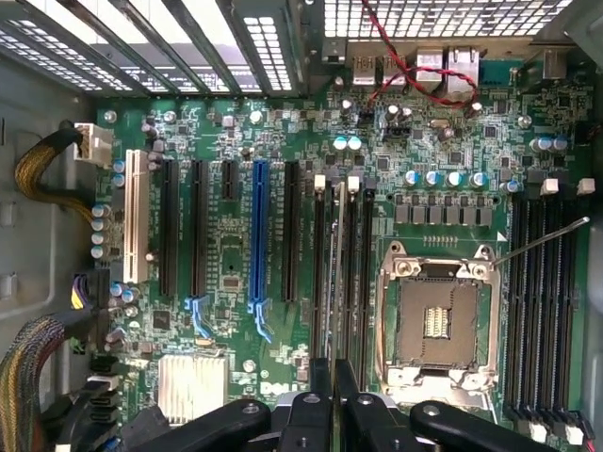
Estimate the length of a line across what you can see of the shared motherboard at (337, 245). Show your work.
Physical size ~ 31.8 cm
Opposite edges: (94, 235), (585, 257)
Apparent size = sqrt((585 - 94)**2 + (257 - 235)**2) = 491 px
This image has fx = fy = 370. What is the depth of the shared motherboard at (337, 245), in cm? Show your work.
Distance = focal length * physical size / apparent size = 370 * 31.8 / 491 = 24.0 cm
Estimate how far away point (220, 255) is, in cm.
25.0
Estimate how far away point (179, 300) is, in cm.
25.2
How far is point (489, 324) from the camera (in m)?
0.237
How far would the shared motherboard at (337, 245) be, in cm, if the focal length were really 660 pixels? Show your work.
Distance = focal length * physical size / apparent size = 660 * 31.8 / 491 = 42.7 cm
